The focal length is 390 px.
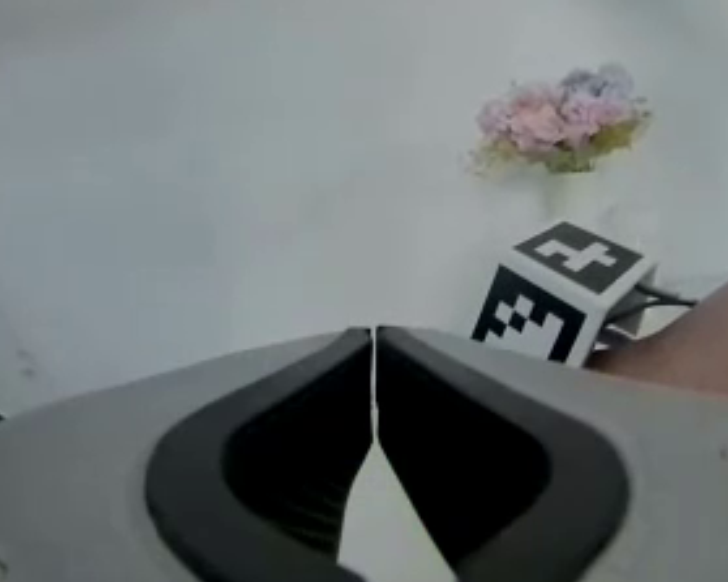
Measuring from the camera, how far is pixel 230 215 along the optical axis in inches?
27.24

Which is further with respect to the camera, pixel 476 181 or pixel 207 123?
pixel 207 123

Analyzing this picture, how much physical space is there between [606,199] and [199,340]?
0.786 metres

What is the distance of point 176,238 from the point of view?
744 mm

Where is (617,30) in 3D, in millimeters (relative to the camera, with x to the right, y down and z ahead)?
(386, -353, 428)

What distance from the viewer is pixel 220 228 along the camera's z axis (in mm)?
707

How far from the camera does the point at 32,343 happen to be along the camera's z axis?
104.1 centimetres

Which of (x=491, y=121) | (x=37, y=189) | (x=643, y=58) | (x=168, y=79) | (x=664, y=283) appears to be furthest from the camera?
(x=37, y=189)

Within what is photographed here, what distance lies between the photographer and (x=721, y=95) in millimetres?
424

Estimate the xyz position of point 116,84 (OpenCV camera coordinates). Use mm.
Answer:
(-531, -387, 666)

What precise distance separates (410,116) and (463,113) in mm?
81

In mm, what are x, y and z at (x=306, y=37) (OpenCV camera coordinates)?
(-99, -400, 540)

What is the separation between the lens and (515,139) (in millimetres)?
354

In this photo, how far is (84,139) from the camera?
28.94 inches

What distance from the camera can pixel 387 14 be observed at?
496mm

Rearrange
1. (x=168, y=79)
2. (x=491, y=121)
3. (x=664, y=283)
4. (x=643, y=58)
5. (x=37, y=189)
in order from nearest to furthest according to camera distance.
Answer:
(x=491, y=121) < (x=643, y=58) < (x=664, y=283) < (x=168, y=79) < (x=37, y=189)

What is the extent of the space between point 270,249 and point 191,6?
48.3 cm

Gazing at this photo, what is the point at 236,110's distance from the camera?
0.617 m

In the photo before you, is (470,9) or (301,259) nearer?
(470,9)

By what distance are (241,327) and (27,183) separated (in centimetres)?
71.5

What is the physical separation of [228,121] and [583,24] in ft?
2.016

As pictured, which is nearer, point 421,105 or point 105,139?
point 421,105

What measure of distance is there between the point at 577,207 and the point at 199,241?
662mm
